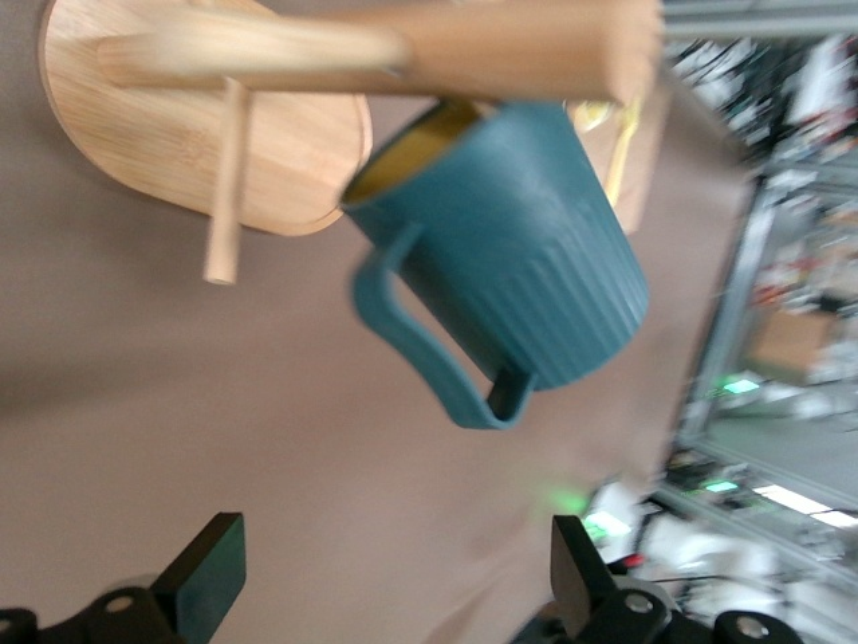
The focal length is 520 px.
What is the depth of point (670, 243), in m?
1.176
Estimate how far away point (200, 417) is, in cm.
38.5
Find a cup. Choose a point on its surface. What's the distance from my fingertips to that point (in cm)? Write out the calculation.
Where the fingertips would meet: at (400, 524), depth: about 16.4 cm
Cup: at (484, 208), depth: about 15.8 cm
Ahead = object depth - fingertip depth = 15.8 - 16.4 = -0.6 cm
Right of the fingertips: about 2.6 cm
Down from the fingertips: about -9.9 cm
Distance = sqrt(ahead^2 + right^2 + down^2) = sqrt((-0.6)^2 + 2.6^2 + (-9.9)^2) = 10.3 cm
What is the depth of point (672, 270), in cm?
125.8
